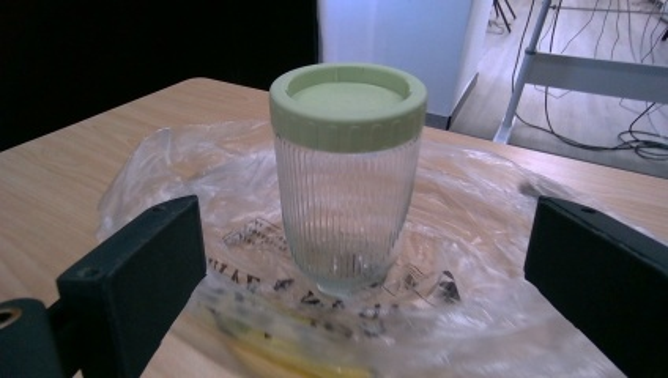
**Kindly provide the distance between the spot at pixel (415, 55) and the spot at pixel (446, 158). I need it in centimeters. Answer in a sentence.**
Taking depth into account, the spot at pixel (415, 55) and the spot at pixel (446, 158) are 154.9 cm apart.

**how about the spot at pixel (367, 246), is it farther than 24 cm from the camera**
no

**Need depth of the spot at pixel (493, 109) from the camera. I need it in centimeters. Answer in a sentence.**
The z-distance from the camera to the spot at pixel (493, 109) is 197.8 cm.

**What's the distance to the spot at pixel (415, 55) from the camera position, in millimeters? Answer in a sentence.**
The estimated depth of the spot at pixel (415, 55) from the camera is 1689 mm.

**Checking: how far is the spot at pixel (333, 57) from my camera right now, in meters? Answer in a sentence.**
From where the picture was taken, the spot at pixel (333, 57) is about 1.844 m away.

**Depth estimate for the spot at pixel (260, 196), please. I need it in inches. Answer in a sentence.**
From the viewpoint of this photo, the spot at pixel (260, 196) is 11.2 in away.

